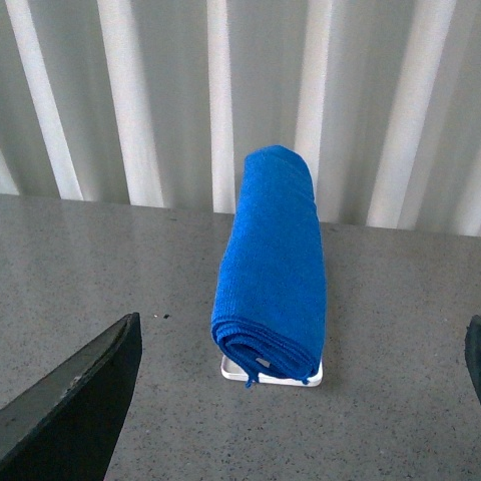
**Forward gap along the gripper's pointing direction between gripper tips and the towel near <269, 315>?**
17.5 cm

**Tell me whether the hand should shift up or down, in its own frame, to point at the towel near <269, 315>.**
down

